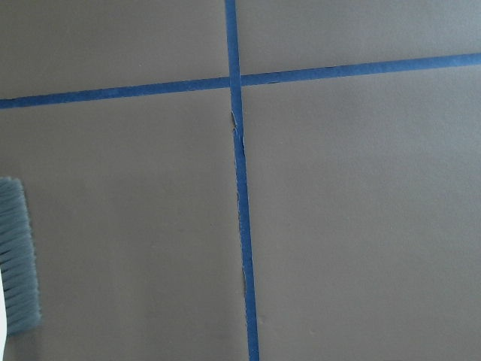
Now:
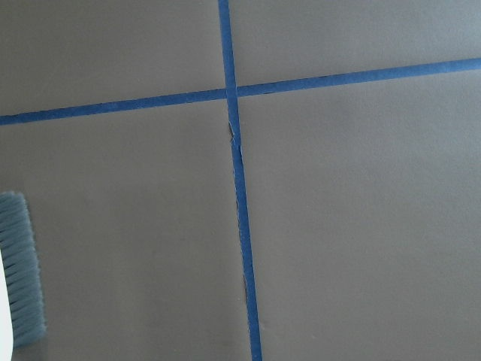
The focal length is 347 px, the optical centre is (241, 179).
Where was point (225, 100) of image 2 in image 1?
[229, 89]
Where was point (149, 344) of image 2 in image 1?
[145, 335]
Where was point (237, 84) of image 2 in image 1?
[241, 73]
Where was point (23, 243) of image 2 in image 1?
[19, 229]
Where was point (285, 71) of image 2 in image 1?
[291, 60]
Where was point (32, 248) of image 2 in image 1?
[28, 235]
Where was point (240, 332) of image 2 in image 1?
[238, 326]
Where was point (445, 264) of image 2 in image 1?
[448, 262]
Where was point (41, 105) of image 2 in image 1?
[40, 89]
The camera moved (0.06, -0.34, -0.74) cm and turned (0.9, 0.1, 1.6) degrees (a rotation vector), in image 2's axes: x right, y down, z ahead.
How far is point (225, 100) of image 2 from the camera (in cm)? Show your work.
Same point in image 1: (229, 89)
Lens distortion: small
With the camera's turn undone = (229, 89) rotated by (-0.9, -0.1, -1.6) degrees = (226, 95)
Parallax in y = 95 - 100 = -5 px, too small to triangulate
Estimated depth ≈ 33.9 cm
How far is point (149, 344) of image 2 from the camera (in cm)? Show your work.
Same point in image 1: (145, 335)
Lens distortion: small
With the camera's turn undone = (145, 335) rotated by (-0.9, -0.1, -1.6) degrees = (148, 344)
Parallax in x = 148 - 149 = -1 px, too small to triangulate
Estimated depth ≈ 34.8 cm
